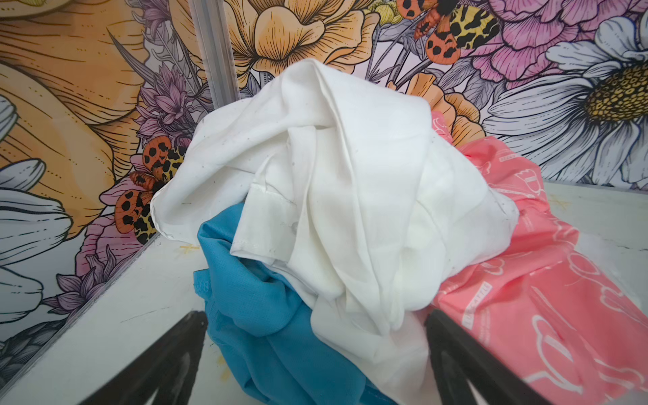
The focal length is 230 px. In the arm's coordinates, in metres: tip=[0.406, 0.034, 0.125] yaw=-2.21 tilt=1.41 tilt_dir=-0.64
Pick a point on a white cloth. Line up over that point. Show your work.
White cloth: at (372, 211)
Spot straight below the gripper: (313, 389)
Offset right in the picture: about 0.028 m
Offset up in the picture: about 0.038 m
Picture right, in the arm's axes = (cos(yaw), sin(yaw)) = (cos(-2.21), sin(-2.21)) = (-0.597, -0.803)
Picture up, in the arm's axes = (-sin(yaw), cos(yaw)) = (0.803, -0.597)
Move = offset right * picture right + offset up * picture up = 0.028 * (-0.597, -0.803) + 0.038 * (0.803, -0.597) = (0.014, -0.045) m
New position = tip + move = (0.406, 0.034) + (0.014, -0.045) = (0.420, -0.011) m
Distance to move = sqrt(0.014^2 + (-0.045)^2) = 0.047 m
Already lined up (within 0.02 m)? 0.047 >= 0.02, so no
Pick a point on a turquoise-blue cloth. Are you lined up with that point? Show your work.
Turquoise-blue cloth: at (287, 369)
Spot straight below the gripper: (313, 389)
Offset right in the picture: about -0.018 m
Offset up in the picture: about 0.012 m
Picture right, in the arm's axes = (cos(yaw), sin(yaw)) = (cos(-2.21), sin(-2.21)) = (-0.597, -0.803)
Picture up, in the arm's axes = (-sin(yaw), cos(yaw)) = (0.803, -0.597)
Move = offset right * picture right + offset up * picture up = -0.018 * (-0.597, -0.803) + 0.012 * (0.803, -0.597) = (0.020, 0.007) m
New position = tip + move = (0.406, 0.034) + (0.020, 0.007) = (0.426, 0.041) m
Distance to move = sqrt(0.020^2 + 0.007^2) = 0.021 m
Lined up (within 0.02 m)? 0.021 >= 0.02, so no
